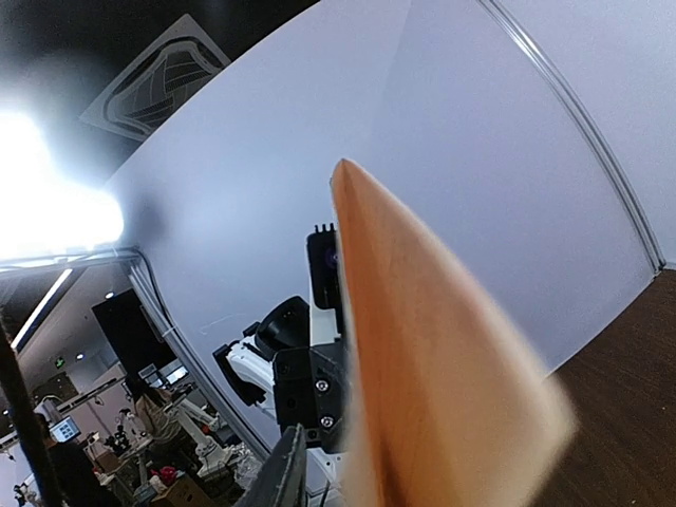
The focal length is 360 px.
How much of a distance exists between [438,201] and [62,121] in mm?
2160

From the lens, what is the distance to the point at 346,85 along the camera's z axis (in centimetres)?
67.4

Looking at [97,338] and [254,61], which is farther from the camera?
[97,338]

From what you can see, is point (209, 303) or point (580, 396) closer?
point (580, 396)

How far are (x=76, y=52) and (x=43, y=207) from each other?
1.535m

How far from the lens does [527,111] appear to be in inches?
25.45

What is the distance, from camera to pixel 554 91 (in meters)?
0.637

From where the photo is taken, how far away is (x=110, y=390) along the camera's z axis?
3.246 m

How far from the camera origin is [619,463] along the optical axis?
12.61 inches

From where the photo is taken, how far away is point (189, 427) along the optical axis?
1210mm

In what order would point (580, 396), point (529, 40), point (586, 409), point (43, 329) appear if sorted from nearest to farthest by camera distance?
1. point (586, 409)
2. point (580, 396)
3. point (529, 40)
4. point (43, 329)

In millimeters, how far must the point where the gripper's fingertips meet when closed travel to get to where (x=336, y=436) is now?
100

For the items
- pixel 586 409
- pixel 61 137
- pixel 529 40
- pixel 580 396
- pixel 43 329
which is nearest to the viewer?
pixel 586 409

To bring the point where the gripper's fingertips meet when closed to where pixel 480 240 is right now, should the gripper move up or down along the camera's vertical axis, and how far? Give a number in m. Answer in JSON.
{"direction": "up", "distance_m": 0.076}

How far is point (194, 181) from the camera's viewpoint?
27.92 inches

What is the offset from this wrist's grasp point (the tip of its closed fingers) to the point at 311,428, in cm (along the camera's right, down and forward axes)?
(-2.2, 5.9, 11.8)

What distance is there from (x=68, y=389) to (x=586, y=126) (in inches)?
207.66

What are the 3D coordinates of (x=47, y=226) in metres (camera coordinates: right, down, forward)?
(-0.516, -0.043, 0.476)

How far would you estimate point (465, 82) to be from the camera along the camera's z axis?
654mm

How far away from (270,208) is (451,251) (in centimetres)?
36.4

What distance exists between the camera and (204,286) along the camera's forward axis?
719 millimetres

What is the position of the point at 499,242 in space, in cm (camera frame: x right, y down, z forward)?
(30.8, -1.7, 66.4)

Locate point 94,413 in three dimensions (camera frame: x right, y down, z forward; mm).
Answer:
(-2559, 1672, 2810)

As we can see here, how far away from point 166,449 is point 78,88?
9.957 ft

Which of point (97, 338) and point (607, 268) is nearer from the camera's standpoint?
point (607, 268)

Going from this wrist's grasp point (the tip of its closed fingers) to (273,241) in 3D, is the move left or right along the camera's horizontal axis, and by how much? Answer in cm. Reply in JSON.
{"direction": "left", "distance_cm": 14.0}

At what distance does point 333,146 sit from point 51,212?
55.4 cm
